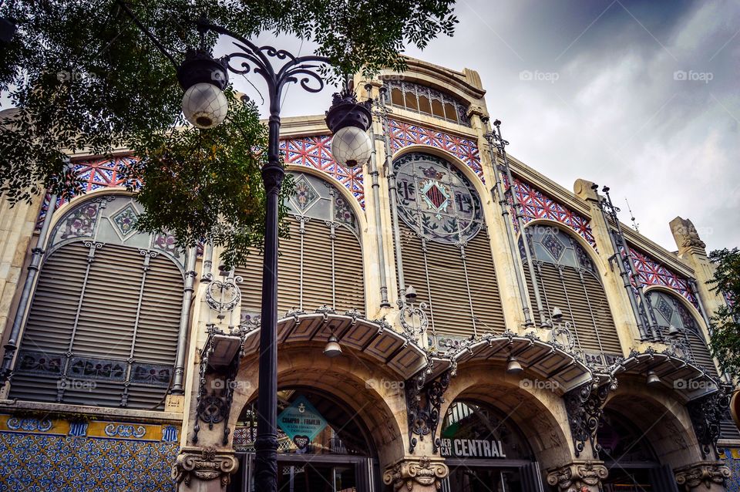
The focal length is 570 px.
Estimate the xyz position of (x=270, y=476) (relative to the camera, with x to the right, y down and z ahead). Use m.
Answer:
(-0.82, 1.89, 4.64)

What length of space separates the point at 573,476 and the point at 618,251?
7.58 metres

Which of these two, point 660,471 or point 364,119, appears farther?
point 660,471

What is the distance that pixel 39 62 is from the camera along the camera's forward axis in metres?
8.49

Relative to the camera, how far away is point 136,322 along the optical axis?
11.0 meters

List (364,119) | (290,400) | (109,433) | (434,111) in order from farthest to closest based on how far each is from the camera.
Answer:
(434,111) > (290,400) > (109,433) > (364,119)

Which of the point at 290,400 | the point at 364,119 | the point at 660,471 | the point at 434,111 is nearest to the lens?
the point at 364,119

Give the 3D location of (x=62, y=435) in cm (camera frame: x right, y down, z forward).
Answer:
(-507, 312, 934)

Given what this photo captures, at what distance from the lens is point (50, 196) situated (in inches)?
447

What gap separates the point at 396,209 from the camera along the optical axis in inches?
553

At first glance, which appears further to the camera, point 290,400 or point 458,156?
point 458,156

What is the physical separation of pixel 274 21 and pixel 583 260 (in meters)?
11.6

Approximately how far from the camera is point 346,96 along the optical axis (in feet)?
23.6

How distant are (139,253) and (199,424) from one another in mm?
4139

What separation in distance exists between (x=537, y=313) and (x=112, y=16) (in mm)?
11174

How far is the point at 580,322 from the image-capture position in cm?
1504

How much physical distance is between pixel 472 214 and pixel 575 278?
347 centimetres

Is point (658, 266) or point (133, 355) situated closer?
point (133, 355)

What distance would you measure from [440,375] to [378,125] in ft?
23.8

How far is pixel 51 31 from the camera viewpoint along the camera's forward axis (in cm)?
855

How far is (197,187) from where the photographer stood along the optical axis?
30.6 feet

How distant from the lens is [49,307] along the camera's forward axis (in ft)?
34.5

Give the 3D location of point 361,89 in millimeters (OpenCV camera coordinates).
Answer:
(-252, -4458, 16109)
